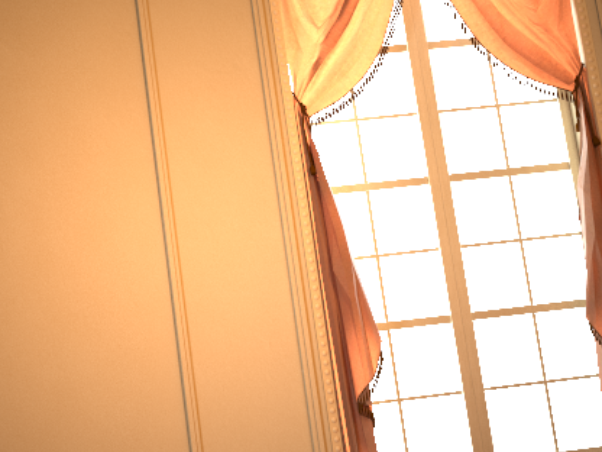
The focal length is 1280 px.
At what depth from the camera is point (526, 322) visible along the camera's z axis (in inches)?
224

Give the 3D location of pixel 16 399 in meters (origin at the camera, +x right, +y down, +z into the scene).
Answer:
(-1.02, 0.62, 4.55)

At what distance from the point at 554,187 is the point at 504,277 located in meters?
0.48

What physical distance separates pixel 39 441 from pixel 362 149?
2.02 m

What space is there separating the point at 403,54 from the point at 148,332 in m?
1.83

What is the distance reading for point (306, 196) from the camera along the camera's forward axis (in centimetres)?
539

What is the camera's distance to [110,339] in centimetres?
485

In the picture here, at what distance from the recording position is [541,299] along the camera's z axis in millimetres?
5723

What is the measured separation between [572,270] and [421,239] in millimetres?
685

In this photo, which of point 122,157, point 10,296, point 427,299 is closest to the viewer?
point 10,296

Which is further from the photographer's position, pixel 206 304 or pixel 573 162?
pixel 573 162

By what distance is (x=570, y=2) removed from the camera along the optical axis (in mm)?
5774

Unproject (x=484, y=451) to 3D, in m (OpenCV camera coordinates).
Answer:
(0.78, 0.96, 5.53)

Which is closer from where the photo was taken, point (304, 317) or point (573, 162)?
point (304, 317)

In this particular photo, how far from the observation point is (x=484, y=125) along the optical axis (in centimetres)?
585

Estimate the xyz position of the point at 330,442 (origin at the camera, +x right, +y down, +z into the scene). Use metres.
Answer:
(0.12, 0.87, 5.19)

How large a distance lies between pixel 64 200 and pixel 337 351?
1.26 metres

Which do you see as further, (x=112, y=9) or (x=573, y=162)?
(x=573, y=162)

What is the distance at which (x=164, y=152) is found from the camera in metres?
5.15

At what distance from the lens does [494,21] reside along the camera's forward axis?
567 centimetres

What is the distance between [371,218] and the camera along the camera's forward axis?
5.68 meters

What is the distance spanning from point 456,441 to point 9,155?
2255 millimetres

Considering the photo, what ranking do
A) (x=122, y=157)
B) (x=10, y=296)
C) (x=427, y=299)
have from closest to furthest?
(x=10, y=296) → (x=122, y=157) → (x=427, y=299)
